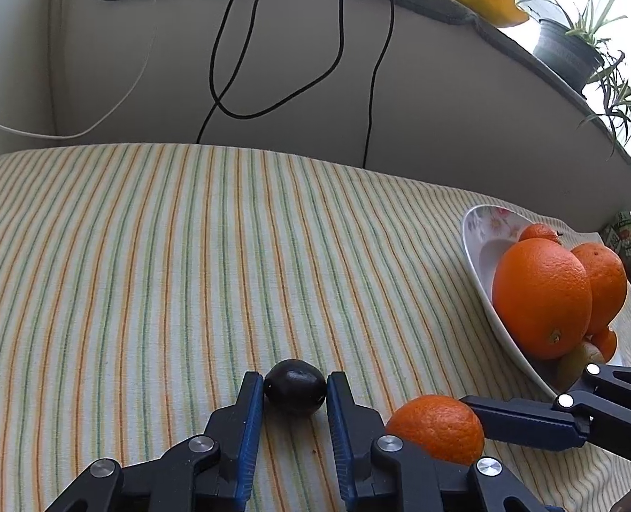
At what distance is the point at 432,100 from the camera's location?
0.371 metres

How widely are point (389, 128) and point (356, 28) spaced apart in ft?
0.463

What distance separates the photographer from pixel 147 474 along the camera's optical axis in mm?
60

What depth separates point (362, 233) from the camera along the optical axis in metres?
0.205

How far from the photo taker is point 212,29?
26.4 centimetres

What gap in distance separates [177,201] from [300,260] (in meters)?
0.080

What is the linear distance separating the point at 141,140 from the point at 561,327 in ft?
1.356

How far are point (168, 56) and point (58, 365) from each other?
0.312 metres

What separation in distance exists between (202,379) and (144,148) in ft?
0.585

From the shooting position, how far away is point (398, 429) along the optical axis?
97 millimetres

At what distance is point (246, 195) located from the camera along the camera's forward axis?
0.651 feet

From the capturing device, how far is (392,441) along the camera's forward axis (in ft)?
0.245

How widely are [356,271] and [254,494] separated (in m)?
0.123

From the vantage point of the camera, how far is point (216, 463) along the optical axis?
68 millimetres

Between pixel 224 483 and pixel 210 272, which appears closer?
pixel 224 483

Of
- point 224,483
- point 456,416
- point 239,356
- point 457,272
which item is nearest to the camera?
point 224,483

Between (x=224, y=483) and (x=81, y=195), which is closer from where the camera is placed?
(x=224, y=483)

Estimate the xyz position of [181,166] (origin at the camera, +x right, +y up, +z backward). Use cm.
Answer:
(-8.8, 6.2, -20.2)

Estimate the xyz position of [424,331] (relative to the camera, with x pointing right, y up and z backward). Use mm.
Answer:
(58, -39, -164)

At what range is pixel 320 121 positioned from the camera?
1.222ft

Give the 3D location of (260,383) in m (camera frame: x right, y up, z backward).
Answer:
(-0.019, -0.044, -0.107)

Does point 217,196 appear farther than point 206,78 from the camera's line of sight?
No

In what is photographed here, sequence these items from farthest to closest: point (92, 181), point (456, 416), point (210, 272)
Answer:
point (92, 181), point (210, 272), point (456, 416)
